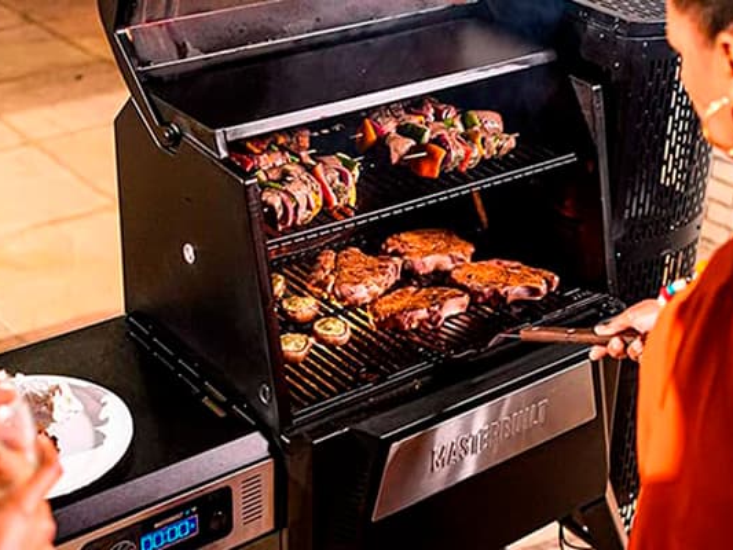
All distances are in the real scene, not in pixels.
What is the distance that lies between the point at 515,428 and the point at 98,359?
29.9 inches

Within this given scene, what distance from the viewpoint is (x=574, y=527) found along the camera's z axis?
9.51 feet

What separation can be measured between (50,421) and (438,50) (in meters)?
0.96

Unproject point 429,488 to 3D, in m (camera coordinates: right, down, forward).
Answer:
(0.11, 0.37, 2.14)

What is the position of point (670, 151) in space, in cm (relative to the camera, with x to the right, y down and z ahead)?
(60, -24, 246)

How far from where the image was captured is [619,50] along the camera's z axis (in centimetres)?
228

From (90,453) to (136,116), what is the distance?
572mm

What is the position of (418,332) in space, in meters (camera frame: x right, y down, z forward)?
(0.10, 0.11, 2.29)

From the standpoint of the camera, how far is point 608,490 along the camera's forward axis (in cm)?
254

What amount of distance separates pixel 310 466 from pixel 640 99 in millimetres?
944

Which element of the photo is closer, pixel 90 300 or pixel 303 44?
pixel 303 44

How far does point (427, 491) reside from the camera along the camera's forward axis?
2144 millimetres

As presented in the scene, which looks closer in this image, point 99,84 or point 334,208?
point 334,208

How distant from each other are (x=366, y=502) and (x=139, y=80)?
2.59ft

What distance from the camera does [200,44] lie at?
214 cm

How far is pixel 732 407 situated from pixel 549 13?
1.21 meters

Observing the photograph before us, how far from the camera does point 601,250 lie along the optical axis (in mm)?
2381

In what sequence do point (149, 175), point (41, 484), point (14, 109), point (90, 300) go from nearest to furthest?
point (41, 484), point (149, 175), point (90, 300), point (14, 109)

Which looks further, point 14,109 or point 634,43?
point 14,109

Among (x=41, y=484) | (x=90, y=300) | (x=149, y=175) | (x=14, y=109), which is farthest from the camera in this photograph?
(x=14, y=109)

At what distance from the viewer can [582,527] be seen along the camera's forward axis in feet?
9.45

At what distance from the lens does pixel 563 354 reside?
7.28ft

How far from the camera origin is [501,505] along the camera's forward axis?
2.32 meters
